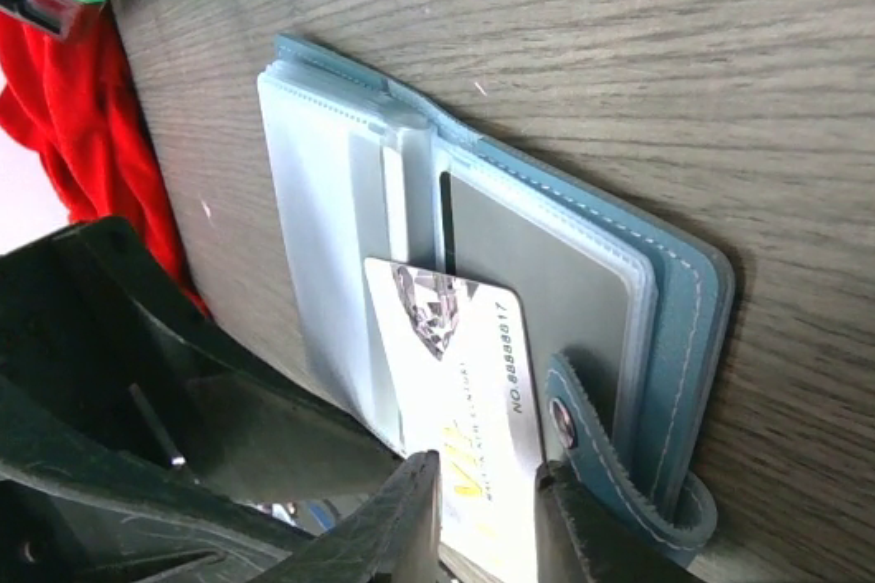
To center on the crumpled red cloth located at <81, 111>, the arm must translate left.
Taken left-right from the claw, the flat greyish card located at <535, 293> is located one centimetre to the right.
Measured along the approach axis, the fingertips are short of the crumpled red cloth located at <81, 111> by thirty-one centimetres.
